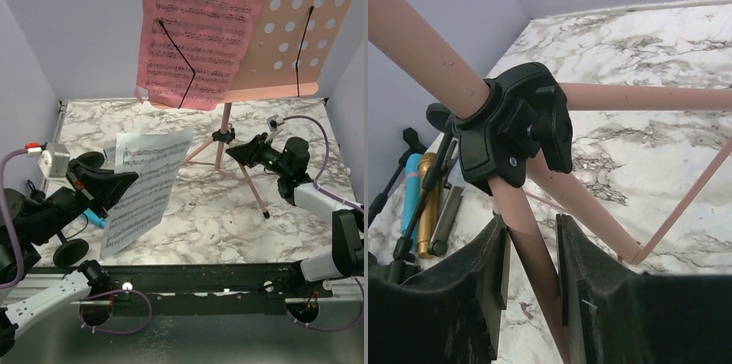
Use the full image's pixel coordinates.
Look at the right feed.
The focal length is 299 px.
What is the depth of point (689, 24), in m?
0.44
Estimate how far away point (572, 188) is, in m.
0.17
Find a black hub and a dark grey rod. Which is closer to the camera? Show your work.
Black hub: pixel (512, 129), depth ≈ 12.9 cm
Dark grey rod: pixel (446, 220), depth ≈ 50.6 cm
Comparison: 12.9 < 50.6
Closer: black hub
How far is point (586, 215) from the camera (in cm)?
18.9
